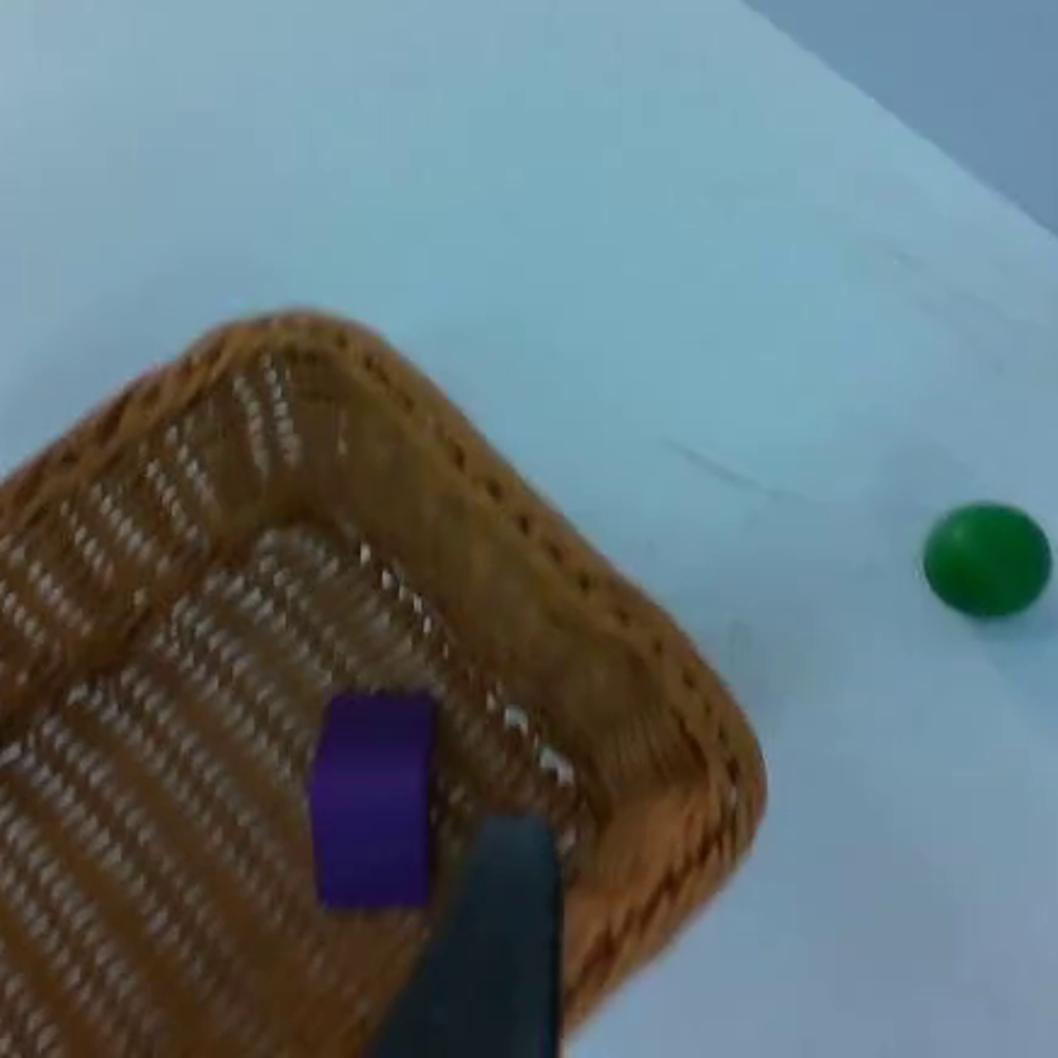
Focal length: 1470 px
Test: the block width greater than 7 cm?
No

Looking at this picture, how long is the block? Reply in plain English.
The actual length of the block is close to 7.1 cm.

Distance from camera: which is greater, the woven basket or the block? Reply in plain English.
Between the block and the woven basket, the one that lies farther from the camera is the woven basket.

